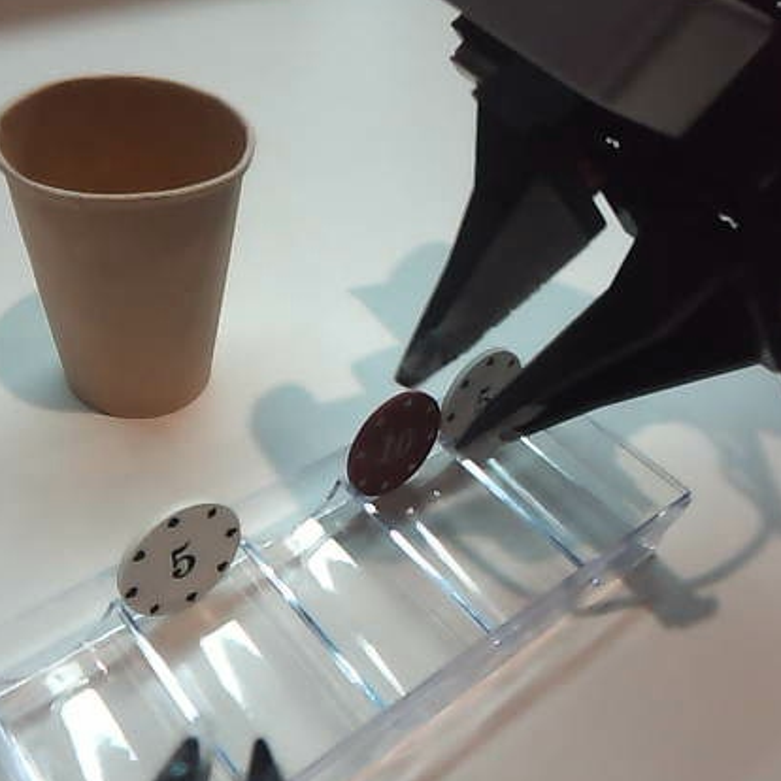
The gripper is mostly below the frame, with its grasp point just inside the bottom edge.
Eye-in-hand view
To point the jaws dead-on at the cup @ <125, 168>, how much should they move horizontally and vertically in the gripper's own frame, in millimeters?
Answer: 53 mm to the left, 17 mm up
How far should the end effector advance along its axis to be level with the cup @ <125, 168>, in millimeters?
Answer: 226 mm
